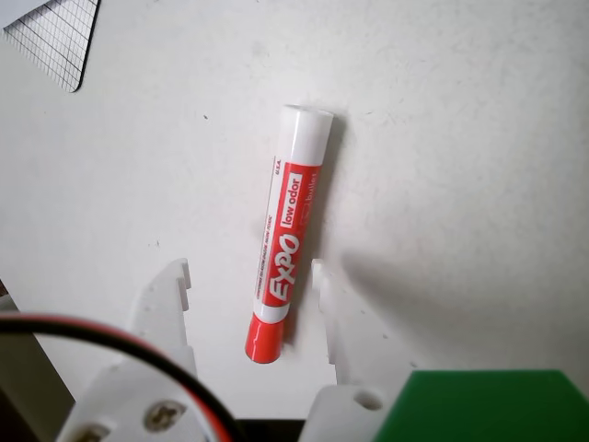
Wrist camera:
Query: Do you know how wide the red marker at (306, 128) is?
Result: 0.6 inches
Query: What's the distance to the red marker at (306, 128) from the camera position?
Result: 4.4 inches
